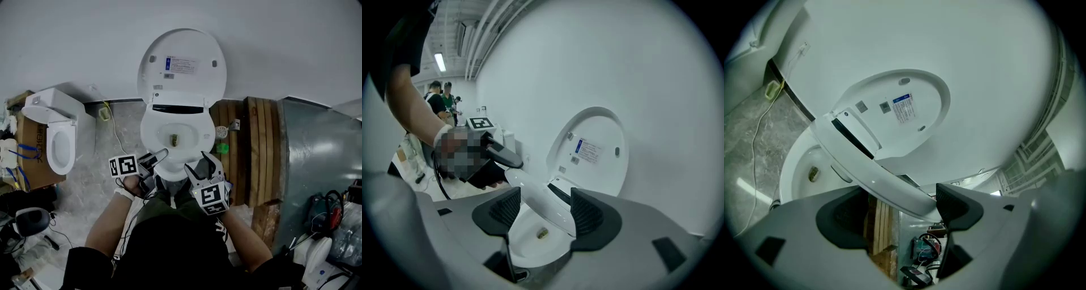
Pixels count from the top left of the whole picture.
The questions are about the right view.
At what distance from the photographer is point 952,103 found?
1.504ft

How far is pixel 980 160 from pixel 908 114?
1343 millimetres

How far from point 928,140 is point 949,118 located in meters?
0.250

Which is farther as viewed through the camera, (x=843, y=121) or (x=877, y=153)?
(x=877, y=153)

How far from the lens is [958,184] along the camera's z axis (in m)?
1.878

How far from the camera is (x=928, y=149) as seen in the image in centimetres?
81.1

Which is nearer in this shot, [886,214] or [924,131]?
[924,131]

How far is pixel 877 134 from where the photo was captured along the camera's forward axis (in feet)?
1.597

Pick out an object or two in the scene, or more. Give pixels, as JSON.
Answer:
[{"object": "toilet seat", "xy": [872, 180]}]

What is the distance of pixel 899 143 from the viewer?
536 millimetres

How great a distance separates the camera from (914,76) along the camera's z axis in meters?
0.316

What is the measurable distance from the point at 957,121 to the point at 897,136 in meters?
0.457

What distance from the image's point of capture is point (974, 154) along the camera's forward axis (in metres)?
0.900

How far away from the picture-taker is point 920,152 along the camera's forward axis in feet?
2.803

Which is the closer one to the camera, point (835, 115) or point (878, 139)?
point (835, 115)

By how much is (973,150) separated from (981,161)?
498 millimetres

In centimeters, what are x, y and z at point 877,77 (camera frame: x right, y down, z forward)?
(-10.5, -26.6, 28.5)

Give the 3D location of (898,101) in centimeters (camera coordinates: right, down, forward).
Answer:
(-2.6, -20.0, 38.9)
